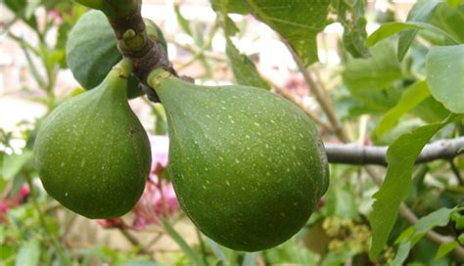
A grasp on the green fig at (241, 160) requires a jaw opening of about five centimetres.
